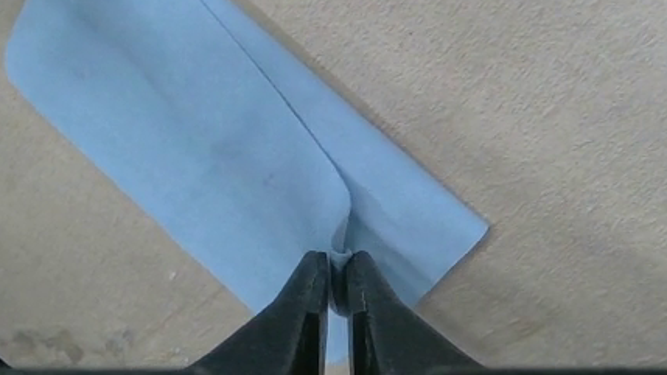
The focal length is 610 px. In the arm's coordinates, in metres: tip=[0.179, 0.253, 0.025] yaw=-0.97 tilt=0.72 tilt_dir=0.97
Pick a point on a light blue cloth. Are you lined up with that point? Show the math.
Light blue cloth: pixel (204, 120)
Where the gripper would land if lowered straight down: (353, 247)
Gap right in the image ≈ -0.042 m
Gap up in the image ≈ 0.032 m
Image right, in the arm's axes = (cos(yaw), sin(yaw)) = (cos(-0.97), sin(-0.97)) = (0.565, -0.825)
Image up, in the arm's axes = (-sin(yaw), cos(yaw)) = (0.825, 0.565)
Move = gap right * image right + gap up * image up = -0.042 * (0.565, -0.825) + 0.032 * (0.825, 0.565) = (0.003, 0.053) m
Goal = tip + move = (0.179, 0.253) + (0.003, 0.053) = (0.182, 0.306) m
Distance to move = sqrt(0.003^2 + 0.053^2) = 0.053 m
Lined up (within 0.02 m)? 0.053 >= 0.02, so no
